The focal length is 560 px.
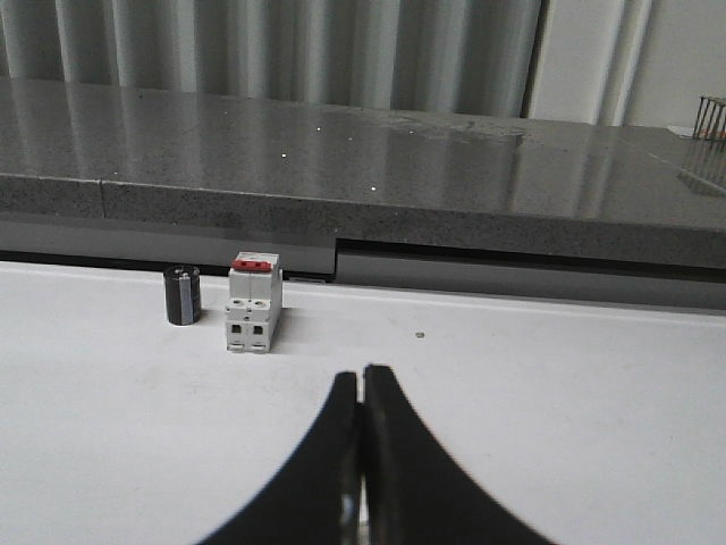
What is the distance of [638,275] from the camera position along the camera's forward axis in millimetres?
583

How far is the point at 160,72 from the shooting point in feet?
3.645

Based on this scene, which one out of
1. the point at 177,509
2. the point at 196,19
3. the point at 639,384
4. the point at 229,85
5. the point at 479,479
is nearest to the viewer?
the point at 177,509

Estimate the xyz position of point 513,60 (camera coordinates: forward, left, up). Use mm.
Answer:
(1092, -299, 385)

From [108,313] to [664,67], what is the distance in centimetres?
109.2

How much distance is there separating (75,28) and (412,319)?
3.060 feet

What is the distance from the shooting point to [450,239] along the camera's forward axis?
553 millimetres

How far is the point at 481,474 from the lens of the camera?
35.9 centimetres

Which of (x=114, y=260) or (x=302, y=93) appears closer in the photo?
(x=114, y=260)

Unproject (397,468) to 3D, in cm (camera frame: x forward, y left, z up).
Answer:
(7.7, -0.5, -2.9)

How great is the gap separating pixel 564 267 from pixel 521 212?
84mm

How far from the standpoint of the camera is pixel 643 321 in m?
0.561

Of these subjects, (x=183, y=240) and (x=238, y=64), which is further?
(x=238, y=64)

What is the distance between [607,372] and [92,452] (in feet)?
1.302

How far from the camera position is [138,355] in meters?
0.449

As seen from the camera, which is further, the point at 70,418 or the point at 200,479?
the point at 70,418

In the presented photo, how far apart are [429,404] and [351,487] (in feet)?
1.179

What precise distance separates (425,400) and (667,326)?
288mm

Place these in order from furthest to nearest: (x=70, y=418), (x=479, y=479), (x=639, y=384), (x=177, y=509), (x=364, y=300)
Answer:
(x=364, y=300), (x=639, y=384), (x=70, y=418), (x=479, y=479), (x=177, y=509)

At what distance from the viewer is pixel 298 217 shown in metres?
0.548

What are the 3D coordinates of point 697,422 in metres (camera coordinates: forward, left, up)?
(0.421, -0.253, -0.122)

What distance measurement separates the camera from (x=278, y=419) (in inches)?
15.47

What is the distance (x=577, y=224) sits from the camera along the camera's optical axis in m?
0.543
